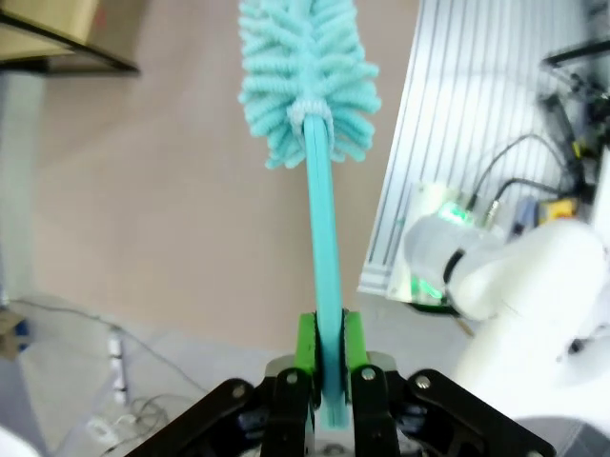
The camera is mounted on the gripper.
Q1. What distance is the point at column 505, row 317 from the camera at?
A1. Looks like 33.8 cm.

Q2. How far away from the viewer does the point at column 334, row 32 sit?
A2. 14.1 cm, roughly.

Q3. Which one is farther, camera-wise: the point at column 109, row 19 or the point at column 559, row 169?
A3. The point at column 559, row 169, I'd say.

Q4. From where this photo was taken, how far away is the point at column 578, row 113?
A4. Looks like 60.6 cm.

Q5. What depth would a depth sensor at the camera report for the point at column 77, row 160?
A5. Close to 47.4 cm.

